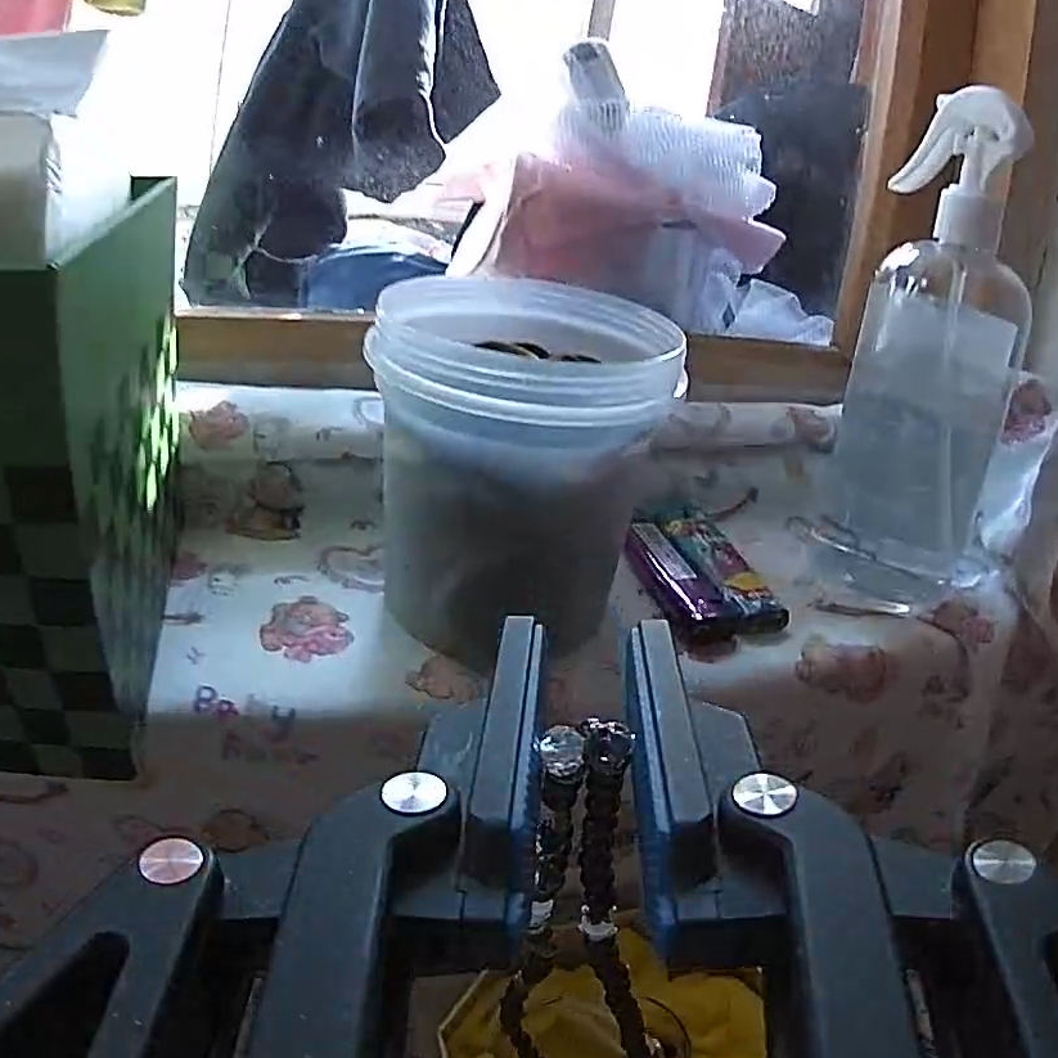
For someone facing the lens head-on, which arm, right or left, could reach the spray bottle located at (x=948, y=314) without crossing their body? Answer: left
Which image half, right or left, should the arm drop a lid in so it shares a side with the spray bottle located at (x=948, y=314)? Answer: right
